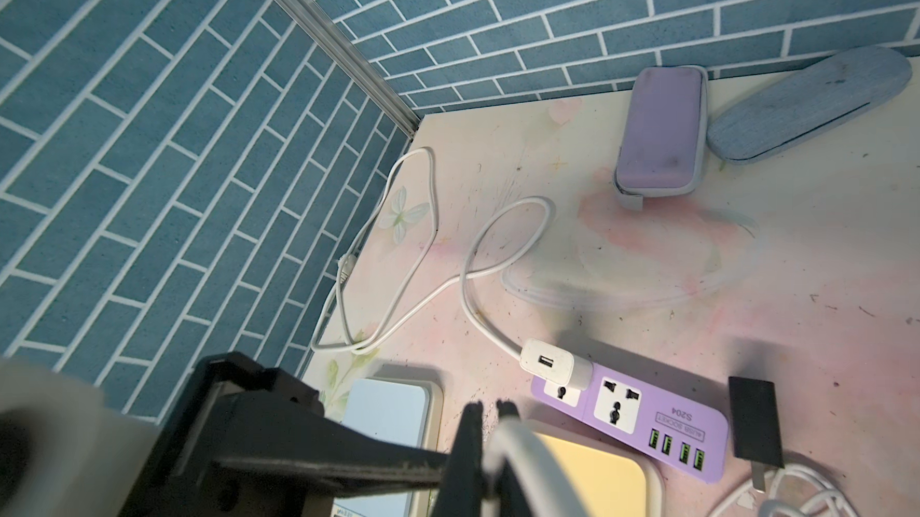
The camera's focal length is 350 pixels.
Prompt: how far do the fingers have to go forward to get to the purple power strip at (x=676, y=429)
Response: 11.6 centimetres

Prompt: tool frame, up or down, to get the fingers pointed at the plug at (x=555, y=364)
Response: down

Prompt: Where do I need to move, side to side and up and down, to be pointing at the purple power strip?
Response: right by 15.2 centimetres / down by 17.6 centimetres

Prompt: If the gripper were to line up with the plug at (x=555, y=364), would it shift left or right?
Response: right

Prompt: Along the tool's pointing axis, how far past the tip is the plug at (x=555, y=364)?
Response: 14.6 centimetres

